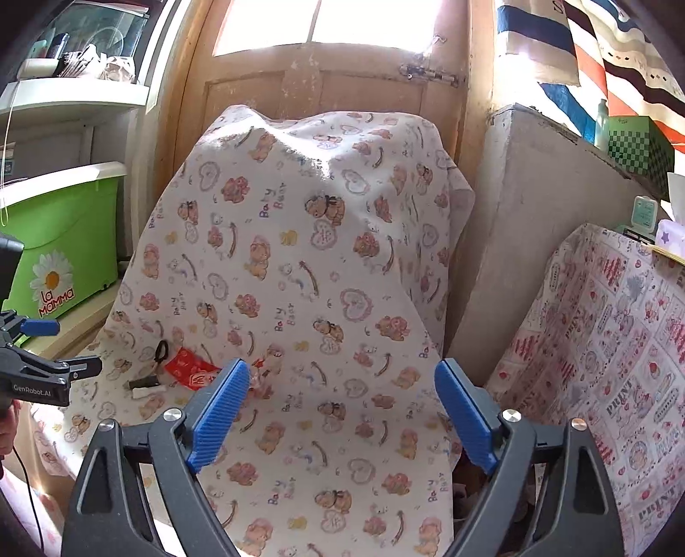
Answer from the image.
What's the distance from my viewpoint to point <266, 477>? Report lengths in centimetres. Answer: about 21.6 cm
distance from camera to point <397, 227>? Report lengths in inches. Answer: about 11.1 in
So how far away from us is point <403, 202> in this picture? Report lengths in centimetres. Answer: about 31.2 cm
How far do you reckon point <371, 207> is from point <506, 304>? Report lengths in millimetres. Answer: about 300 mm
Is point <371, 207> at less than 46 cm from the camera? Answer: yes
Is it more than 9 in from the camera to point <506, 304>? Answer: yes
